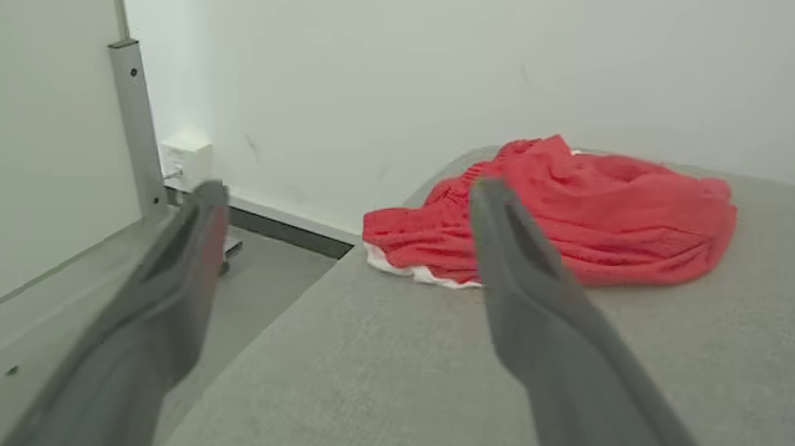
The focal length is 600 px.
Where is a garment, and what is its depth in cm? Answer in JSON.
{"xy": [577, 216], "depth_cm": 38.1}
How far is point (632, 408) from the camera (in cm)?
6.7
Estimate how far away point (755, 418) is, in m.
0.28
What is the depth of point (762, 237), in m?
0.41
